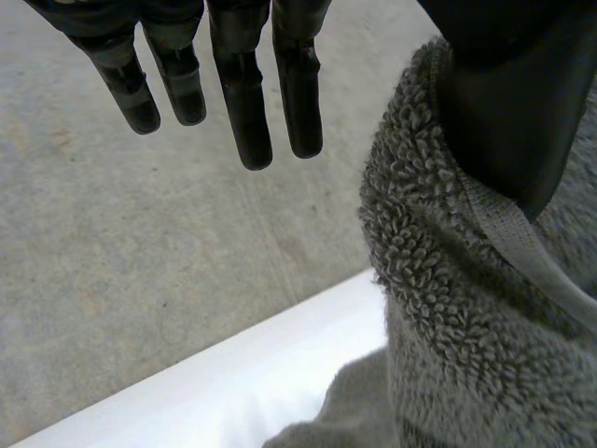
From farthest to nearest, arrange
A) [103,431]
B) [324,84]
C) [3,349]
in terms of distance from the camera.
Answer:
1. [324,84]
2. [3,349]
3. [103,431]

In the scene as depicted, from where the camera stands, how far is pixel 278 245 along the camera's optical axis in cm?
67.4

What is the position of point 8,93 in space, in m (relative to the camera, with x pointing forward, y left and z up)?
(0.557, 0.446, 0.205)

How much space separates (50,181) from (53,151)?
4.7 centimetres

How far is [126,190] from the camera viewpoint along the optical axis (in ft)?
1.977

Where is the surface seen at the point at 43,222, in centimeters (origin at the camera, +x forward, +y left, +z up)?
(56.9, 40.2, 0.7)

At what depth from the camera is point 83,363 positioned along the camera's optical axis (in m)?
0.584

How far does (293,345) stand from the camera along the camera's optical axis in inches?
19.38

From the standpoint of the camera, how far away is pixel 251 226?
0.660 m

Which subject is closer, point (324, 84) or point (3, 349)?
point (3, 349)

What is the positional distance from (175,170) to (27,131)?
0.742ft

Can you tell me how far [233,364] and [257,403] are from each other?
0.479 ft

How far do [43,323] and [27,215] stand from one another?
171 millimetres

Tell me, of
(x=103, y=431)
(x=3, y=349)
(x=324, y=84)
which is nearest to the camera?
(x=103, y=431)

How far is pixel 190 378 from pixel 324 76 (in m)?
0.574

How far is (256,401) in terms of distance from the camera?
1.256 feet

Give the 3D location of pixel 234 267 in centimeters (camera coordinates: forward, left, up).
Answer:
(65.1, 11.5, -7.2)

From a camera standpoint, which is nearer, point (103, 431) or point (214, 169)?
point (103, 431)

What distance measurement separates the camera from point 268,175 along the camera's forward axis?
2.196ft

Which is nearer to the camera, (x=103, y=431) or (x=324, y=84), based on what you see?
(x=103, y=431)

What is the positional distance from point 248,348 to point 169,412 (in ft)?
0.468

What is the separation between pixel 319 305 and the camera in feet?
2.043

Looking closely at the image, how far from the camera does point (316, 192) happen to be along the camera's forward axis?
0.694m
